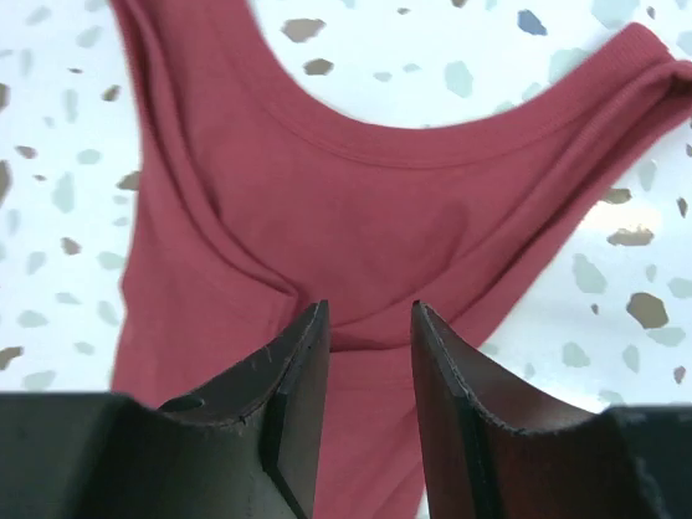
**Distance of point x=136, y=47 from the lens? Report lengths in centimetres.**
24.9 centimetres.

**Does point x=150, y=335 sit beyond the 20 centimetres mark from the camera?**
Yes.

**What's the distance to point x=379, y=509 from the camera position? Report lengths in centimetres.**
25.2 centimetres.

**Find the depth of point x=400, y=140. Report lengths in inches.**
9.5 inches.

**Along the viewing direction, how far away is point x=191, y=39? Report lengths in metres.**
0.251 metres.

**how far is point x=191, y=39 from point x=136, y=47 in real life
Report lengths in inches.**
1.1 inches.

